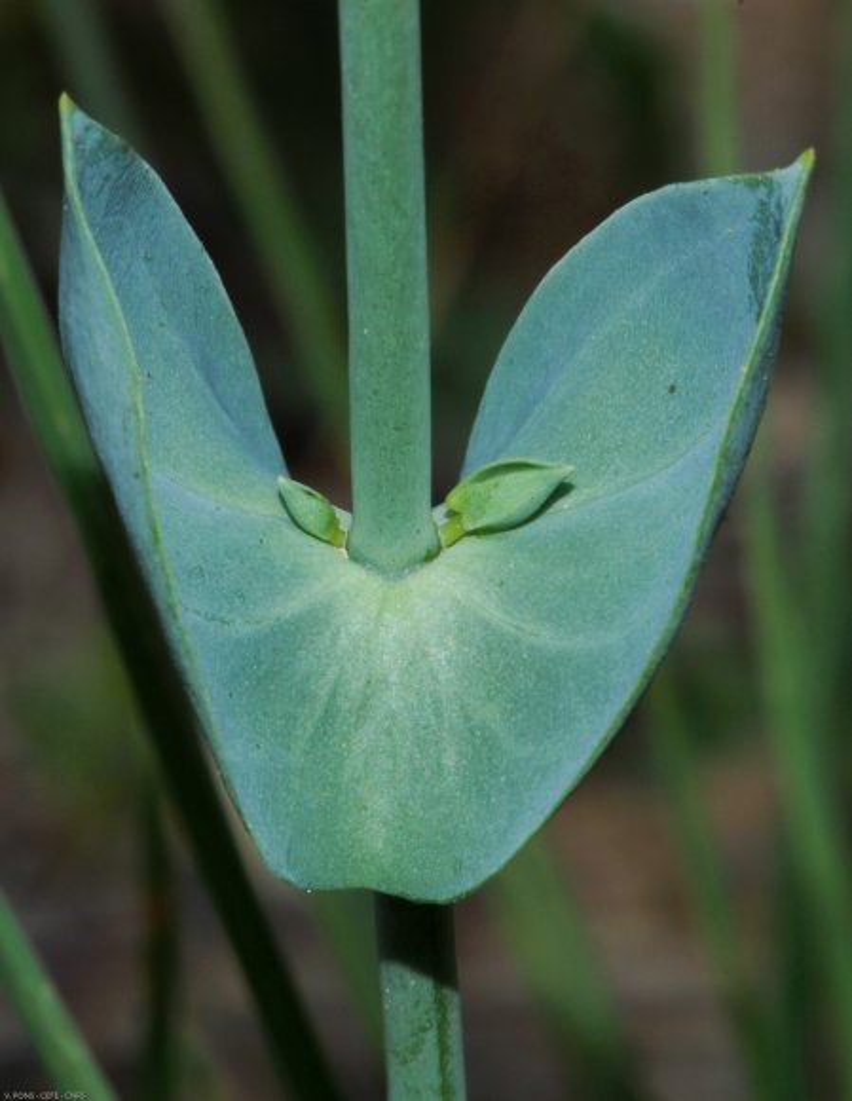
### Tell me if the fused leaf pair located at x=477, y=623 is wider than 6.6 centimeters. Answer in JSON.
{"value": false}

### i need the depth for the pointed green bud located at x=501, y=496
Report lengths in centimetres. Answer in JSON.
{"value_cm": 12.9}

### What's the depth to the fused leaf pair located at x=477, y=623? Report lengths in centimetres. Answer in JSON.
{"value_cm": 12.5}

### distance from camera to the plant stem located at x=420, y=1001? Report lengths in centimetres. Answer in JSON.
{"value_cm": 12.3}

